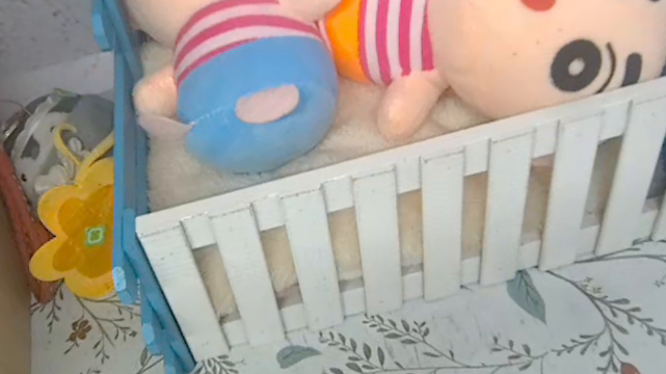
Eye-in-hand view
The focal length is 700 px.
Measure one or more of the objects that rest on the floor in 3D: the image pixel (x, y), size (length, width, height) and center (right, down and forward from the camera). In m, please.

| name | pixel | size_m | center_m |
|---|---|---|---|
| wooden board | [169, 254] | [0.018, 0.010, 0.095] | [-0.068, 0.054, 0.332] |
| wooden board | [305, 215] | [0.020, 0.008, 0.092] | [-0.008, 0.040, 0.338] |
| wooden board | [238, 236] | [0.019, 0.007, 0.093] | [-0.038, 0.047, 0.335] |
| wooden board | [376, 205] | [0.020, 0.009, 0.093] | [0.023, 0.031, 0.340] |

